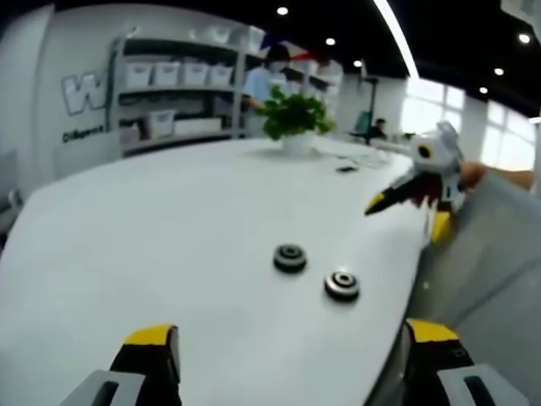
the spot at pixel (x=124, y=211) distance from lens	40.1cm
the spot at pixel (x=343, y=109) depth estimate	454.1cm
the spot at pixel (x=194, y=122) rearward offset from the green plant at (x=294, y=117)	153.5cm
